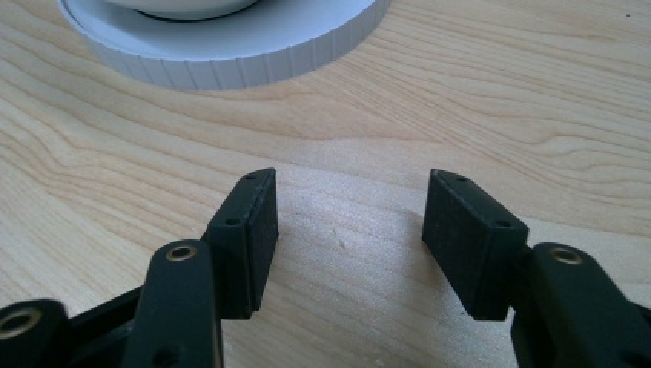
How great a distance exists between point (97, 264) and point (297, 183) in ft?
0.23

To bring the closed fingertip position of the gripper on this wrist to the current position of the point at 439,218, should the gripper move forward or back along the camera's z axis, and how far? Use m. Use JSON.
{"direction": "back", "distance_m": 0.026}

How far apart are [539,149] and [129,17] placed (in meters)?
0.18

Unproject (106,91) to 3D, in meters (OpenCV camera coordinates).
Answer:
(-0.093, -0.040, 0.141)

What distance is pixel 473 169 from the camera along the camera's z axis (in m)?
0.12

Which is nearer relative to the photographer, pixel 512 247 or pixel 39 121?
pixel 512 247

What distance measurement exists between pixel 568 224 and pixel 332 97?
0.315ft

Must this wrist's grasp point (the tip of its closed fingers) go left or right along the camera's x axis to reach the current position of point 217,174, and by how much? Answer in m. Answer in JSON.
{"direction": "left", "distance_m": 0.048}

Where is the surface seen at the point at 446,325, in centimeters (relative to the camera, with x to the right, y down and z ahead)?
(3.5, 4.0, 9.4)

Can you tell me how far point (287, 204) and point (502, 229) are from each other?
6.8 centimetres

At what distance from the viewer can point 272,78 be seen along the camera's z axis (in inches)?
5.52

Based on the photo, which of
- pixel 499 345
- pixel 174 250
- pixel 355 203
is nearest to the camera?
pixel 174 250

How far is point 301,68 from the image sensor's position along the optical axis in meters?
0.14

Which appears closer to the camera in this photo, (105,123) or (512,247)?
(512,247)

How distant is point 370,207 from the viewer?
0.11 meters

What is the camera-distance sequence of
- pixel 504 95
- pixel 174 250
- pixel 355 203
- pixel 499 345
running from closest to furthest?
pixel 174 250 < pixel 499 345 < pixel 355 203 < pixel 504 95

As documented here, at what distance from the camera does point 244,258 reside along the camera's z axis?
70 mm

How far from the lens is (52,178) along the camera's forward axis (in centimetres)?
12.0

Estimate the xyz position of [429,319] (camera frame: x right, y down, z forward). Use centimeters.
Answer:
(3.0, 3.9, 9.5)

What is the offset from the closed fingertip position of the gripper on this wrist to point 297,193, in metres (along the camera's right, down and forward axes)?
(-0.018, -0.005, 0.003)

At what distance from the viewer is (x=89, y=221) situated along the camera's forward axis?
0.367ft

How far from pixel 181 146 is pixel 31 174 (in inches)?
2.15

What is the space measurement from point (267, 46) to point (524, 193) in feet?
0.36

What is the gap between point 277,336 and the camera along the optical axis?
9.4 centimetres

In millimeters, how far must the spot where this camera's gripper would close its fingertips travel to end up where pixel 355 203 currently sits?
3

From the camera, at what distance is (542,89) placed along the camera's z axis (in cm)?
13.9

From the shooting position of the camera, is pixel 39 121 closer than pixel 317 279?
No
